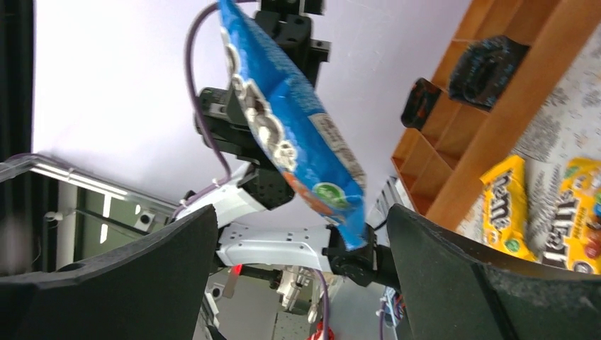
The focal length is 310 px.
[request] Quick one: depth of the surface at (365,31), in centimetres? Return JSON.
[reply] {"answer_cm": 64.8}
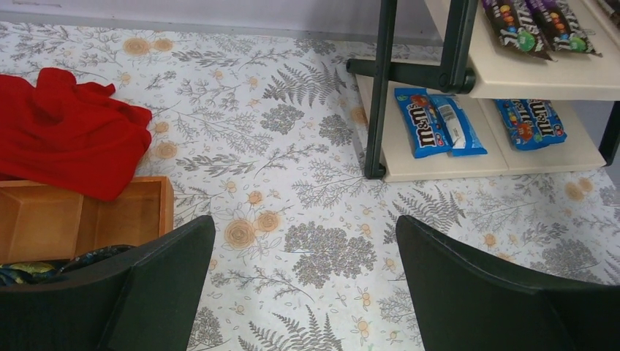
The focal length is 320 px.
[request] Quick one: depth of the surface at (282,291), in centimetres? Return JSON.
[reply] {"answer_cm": 39.7}
